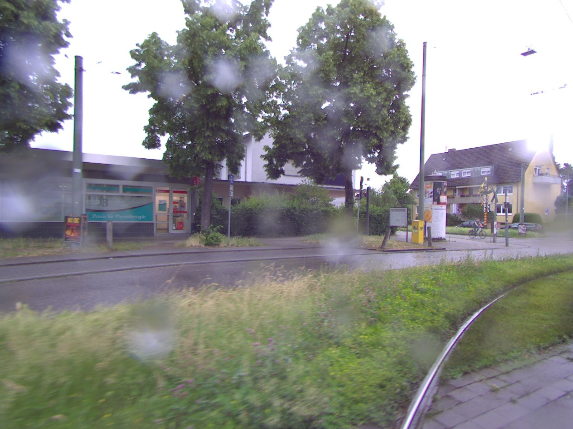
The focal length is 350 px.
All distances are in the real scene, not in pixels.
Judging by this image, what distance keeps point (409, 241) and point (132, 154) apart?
14.8 m

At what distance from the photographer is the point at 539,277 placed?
8.24 m

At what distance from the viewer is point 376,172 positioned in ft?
66.3

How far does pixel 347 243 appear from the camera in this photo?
54.9 ft

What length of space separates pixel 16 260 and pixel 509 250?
551 inches

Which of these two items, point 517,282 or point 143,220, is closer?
point 517,282

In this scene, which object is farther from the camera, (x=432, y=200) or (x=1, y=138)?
(x=432, y=200)

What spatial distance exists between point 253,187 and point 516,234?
2435 centimetres

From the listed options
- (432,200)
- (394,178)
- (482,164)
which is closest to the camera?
(432,200)

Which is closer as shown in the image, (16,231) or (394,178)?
(16,231)

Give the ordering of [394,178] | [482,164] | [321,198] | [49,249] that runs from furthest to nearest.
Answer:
[394,178]
[482,164]
[321,198]
[49,249]

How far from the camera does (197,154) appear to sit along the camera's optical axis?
545 inches

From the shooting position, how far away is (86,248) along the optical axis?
38.6ft

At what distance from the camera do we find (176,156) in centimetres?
1457

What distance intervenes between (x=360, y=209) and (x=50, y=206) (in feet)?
60.7

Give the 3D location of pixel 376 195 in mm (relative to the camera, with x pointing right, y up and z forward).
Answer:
(6997, 1453, 27183)

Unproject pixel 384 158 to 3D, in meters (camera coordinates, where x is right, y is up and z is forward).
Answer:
(5.17, 2.83, 18.60)

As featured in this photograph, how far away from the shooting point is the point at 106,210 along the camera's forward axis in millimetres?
18114

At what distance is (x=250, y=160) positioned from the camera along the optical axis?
26092mm

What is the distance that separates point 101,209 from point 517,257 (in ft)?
59.7

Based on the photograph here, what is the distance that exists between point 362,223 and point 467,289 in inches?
729

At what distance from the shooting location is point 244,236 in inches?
689

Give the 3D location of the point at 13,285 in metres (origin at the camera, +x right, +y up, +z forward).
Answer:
(-5.33, -1.33, 6.91)
